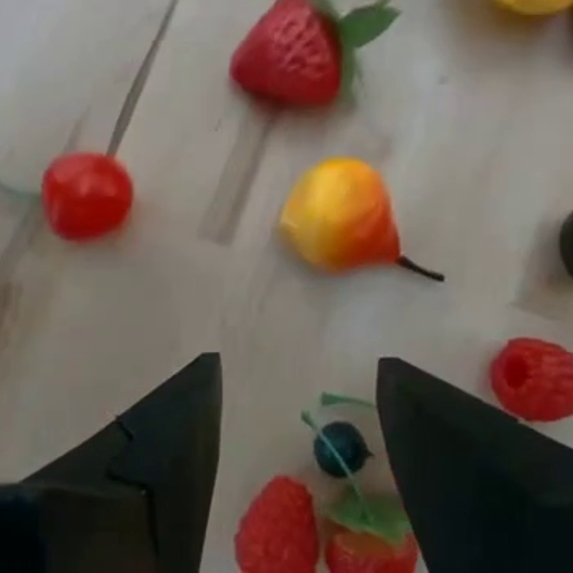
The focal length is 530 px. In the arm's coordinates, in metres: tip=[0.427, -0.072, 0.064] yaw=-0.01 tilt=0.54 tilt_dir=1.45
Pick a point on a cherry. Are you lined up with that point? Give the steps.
Cherry: pixel (88, 193)
Where the gripper would land: (279, 379)
Offset right in the image ≈ -0.051 m
Offset up in the image ≈ 0.048 m
Image right, in the arm's axes = (cos(yaw), sin(yaw)) = (cos(-0.01), sin(-0.01)) = (1.000, -0.010)
Image up, in the arm's axes = (-sin(yaw), cos(yaw)) = (0.010, 1.000)
Move = offset right * image right + offset up * image up = -0.051 * (1.000, -0.010) + 0.048 * (0.010, 1.000) = (-0.051, 0.049) m
Target = tip + move = (0.427, -0.072) + (-0.051, 0.049) = (0.376, -0.023) m
Distance to move = sqrt((-0.051)^2 + 0.049^2) = 0.071 m
Lined up (within 0.02 m)? 0.071 >= 0.02, so no
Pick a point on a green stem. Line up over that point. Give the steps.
Green stem: pixel (331, 447)
Where the gripper would land: (279, 379)
Offset right in the image ≈ 0.014 m
Offset up in the image ≈ -0.018 m
Image right, in the arm's axes = (cos(yaw), sin(yaw)) = (cos(-0.01), sin(-0.01)) = (1.000, -0.010)
Image up, in the arm's axes = (-sin(yaw), cos(yaw)) = (0.010, 1.000)
Move = offset right * image right + offset up * image up = 0.014 * (1.000, -0.010) + (-0.018) * (0.010, 1.000) = (0.014, -0.018) m
Target = tip + move = (0.427, -0.072) + (0.014, -0.018) = (0.441, -0.090) m
Distance to move = sqrt(0.014^2 + (-0.018)^2) = 0.023 m
Lined up already (within 0.02 m)? 0.023 >= 0.02, so no
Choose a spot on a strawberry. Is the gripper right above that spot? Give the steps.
Strawberry: pixel (291, 57)
Where the gripper would land: (279, 379)
Offset right in the image ≈ 0.001 m
Offset up in the image ≈ 0.085 m
Image right, in the arm's axes = (cos(yaw), sin(yaw)) = (cos(-0.01), sin(-0.01)) = (1.000, -0.010)
Image up, in the arm's axes = (-sin(yaw), cos(yaw)) = (0.010, 1.000)
Move = offset right * image right + offset up * image up = 0.001 * (1.000, -0.010) + 0.085 * (0.010, 1.000) = (0.002, 0.085) m
Target = tip + move = (0.427, -0.072) + (0.002, 0.085) = (0.429, 0.013) m
Distance to move = sqrt(0.002^2 + 0.085^2) = 0.085 m
Lined up (within 0.02 m)? 0.085 >= 0.02, so no
